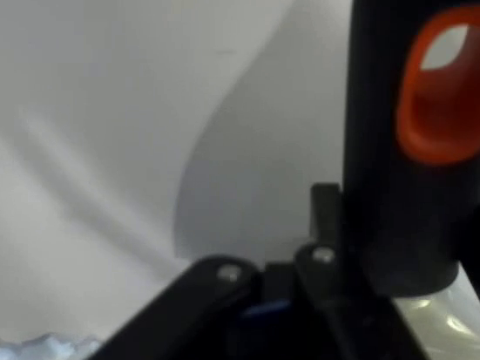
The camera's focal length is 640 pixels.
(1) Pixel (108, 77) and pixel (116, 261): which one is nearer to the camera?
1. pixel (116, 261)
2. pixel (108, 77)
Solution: 2.
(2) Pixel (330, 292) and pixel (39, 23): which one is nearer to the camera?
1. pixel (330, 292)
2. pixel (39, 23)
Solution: 1.
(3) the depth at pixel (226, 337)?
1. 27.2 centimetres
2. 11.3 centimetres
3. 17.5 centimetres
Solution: 2.
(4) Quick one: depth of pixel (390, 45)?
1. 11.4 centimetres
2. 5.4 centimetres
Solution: 1.
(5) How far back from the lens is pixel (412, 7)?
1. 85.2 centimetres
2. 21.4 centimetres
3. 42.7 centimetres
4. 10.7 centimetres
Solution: 4.
